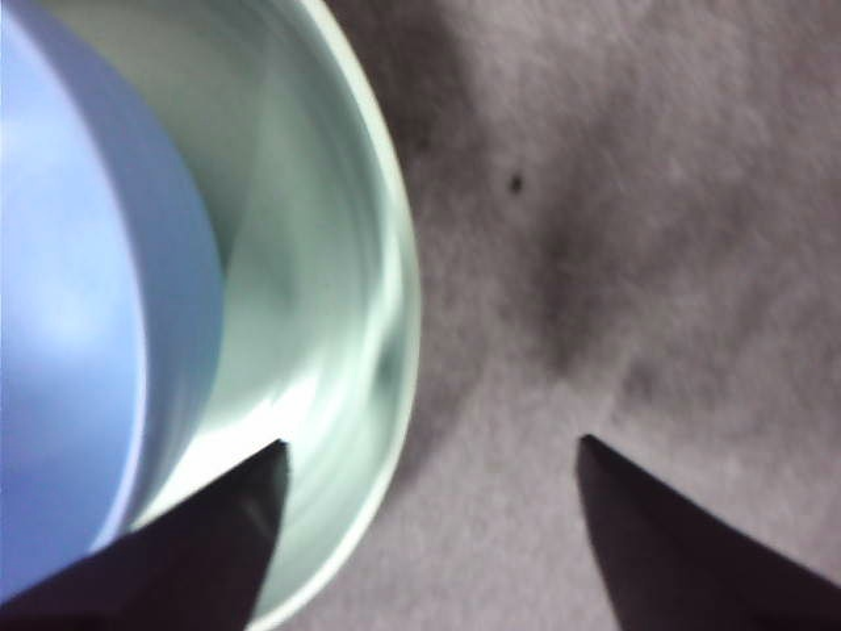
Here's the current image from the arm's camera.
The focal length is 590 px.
Q: Is the bowl @ column 67, row 330 less than 5 cm from where the fingers end? (Y/N)
A: N.
